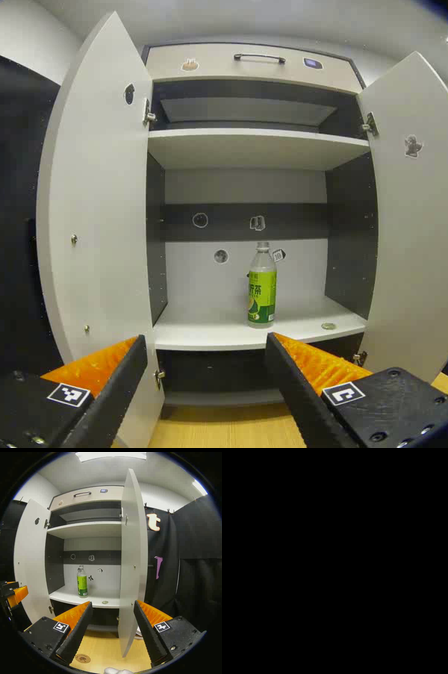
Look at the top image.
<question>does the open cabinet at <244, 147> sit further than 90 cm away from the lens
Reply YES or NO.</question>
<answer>NO</answer>
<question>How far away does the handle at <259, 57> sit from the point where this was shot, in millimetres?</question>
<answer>384 mm</answer>
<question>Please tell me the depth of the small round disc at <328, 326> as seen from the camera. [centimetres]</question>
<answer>45.2 cm</answer>
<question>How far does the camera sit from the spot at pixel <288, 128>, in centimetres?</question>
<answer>65.2 cm</answer>
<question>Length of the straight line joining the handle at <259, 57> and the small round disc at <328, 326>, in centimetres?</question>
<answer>66.9 cm</answer>
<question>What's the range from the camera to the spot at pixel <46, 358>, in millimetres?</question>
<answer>611 mm</answer>
